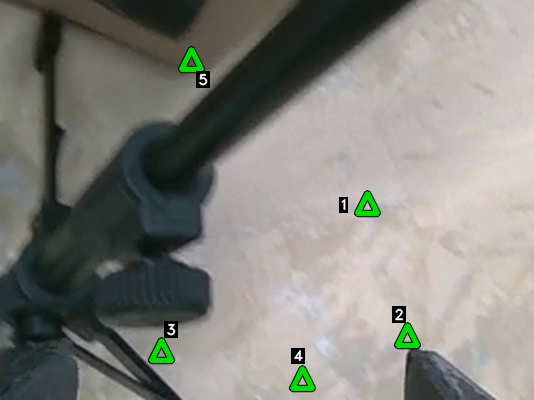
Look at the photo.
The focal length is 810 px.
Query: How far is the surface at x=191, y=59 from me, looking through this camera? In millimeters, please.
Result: 328 mm
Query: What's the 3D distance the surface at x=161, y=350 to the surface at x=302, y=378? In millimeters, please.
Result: 62 mm
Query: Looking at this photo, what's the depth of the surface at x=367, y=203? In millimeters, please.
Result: 372 mm
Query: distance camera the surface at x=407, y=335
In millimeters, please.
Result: 359 mm
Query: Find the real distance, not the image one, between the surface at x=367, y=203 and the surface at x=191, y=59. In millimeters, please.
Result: 105 mm
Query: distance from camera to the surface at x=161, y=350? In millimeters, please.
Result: 304 mm
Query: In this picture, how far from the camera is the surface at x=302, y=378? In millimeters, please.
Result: 329 mm
